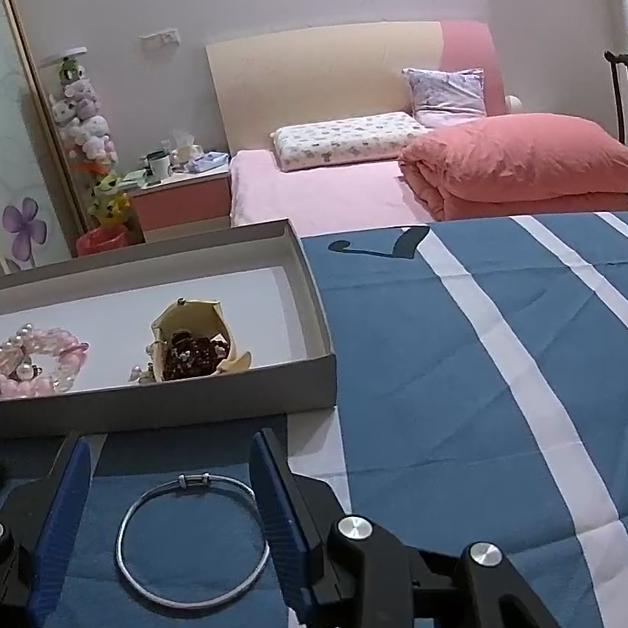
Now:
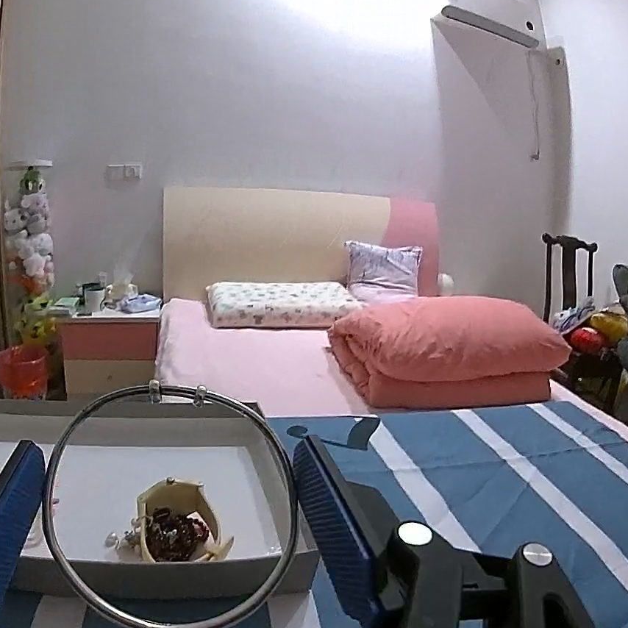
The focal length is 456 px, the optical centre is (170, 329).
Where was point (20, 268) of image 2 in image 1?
[81, 154]
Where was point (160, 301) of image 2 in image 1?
[227, 155]
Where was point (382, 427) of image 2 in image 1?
[432, 234]
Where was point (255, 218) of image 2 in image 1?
[305, 58]
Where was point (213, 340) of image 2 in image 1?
[283, 184]
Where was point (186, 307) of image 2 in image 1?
[253, 157]
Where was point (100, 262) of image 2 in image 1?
[157, 131]
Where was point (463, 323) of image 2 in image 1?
[530, 140]
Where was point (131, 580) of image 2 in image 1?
[144, 405]
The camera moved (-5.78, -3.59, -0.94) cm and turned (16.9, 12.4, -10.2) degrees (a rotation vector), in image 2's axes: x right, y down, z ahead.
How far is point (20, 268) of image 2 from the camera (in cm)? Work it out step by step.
Same point in image 1: (81, 154)
Lens distortion: too large to triangulate
Depth ≈ 209.8 cm
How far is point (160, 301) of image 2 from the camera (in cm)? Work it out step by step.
Same point in image 1: (227, 155)
Lens distortion: too large to triangulate
Depth ≈ 221.2 cm
